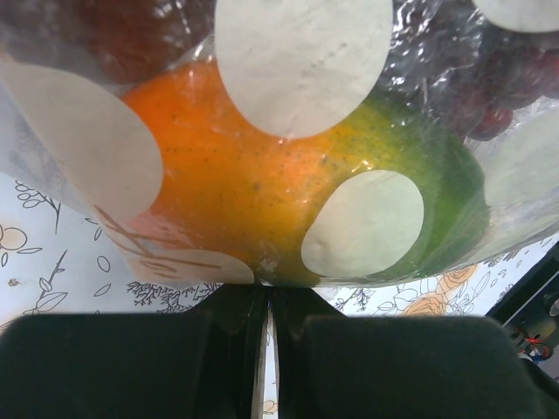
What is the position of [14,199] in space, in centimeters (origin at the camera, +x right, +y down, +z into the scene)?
(-8.4, -0.4, 11.0)

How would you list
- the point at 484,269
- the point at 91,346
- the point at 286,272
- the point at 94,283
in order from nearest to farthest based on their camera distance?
the point at 91,346 → the point at 286,272 → the point at 94,283 → the point at 484,269

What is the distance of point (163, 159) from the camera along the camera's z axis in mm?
61

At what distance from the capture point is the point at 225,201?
0.07 meters

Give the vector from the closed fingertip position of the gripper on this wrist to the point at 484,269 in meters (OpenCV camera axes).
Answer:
(0.136, 0.018, 0.066)

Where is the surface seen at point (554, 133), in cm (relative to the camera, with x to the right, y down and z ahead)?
(5.2, -1.4, 6.2)

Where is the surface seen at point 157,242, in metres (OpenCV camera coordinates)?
(-0.026, 0.007, 0.078)

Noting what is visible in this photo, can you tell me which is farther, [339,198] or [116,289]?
[116,289]

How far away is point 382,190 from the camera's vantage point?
0.221ft

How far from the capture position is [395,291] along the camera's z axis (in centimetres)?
19.4

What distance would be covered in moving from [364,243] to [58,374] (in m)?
0.06

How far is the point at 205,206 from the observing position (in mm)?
67

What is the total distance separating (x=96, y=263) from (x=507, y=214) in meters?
0.13

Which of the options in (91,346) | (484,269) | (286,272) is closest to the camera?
(91,346)

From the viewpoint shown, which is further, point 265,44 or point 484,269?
point 484,269

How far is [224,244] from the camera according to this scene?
0.249 feet

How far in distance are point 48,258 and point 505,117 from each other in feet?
0.46

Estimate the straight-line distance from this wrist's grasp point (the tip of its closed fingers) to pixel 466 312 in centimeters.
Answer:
16.2

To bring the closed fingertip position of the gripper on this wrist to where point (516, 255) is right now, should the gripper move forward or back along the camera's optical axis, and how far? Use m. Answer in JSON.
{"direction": "forward", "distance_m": 0.071}

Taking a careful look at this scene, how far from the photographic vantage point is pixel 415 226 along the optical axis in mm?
74

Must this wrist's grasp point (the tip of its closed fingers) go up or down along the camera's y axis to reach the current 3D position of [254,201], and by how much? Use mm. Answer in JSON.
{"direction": "up", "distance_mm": 20}

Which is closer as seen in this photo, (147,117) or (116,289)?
(147,117)

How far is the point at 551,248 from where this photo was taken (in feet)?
0.78

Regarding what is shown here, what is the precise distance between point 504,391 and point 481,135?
0.05 metres

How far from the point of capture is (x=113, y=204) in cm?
7.0

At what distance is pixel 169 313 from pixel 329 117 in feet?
0.13

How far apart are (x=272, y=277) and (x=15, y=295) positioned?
0.10 m
